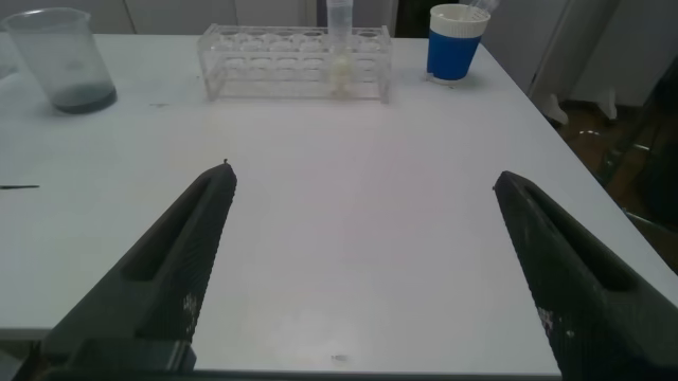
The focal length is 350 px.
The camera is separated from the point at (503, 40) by 146 cm.
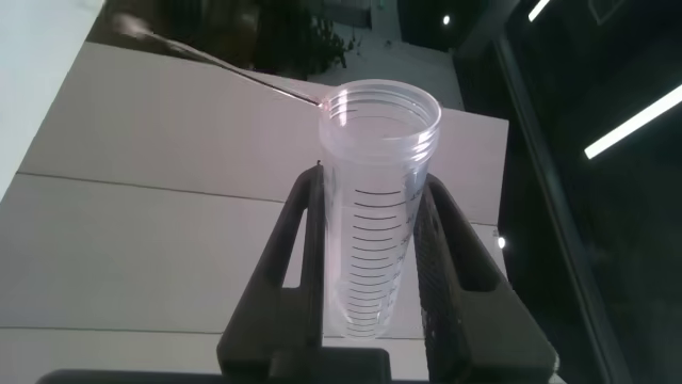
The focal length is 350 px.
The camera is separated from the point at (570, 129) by 360 cm.
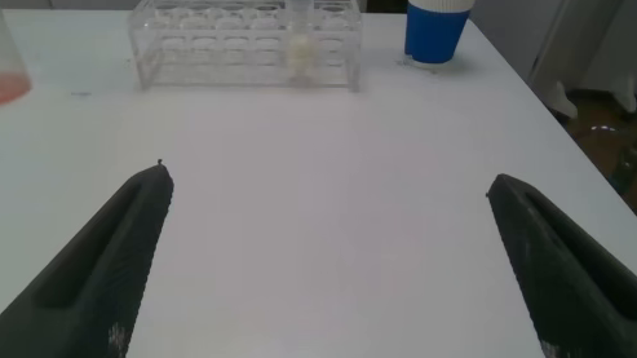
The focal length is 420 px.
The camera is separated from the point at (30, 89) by 44 cm.
